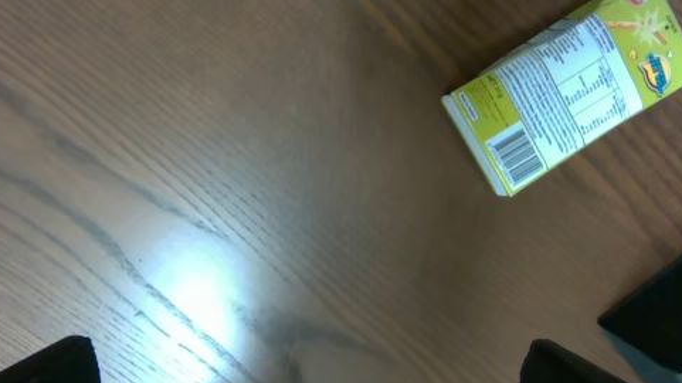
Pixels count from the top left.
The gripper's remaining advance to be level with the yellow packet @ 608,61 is 226 millimetres.
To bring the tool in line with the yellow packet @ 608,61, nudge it right.
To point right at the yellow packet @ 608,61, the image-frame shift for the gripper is up.
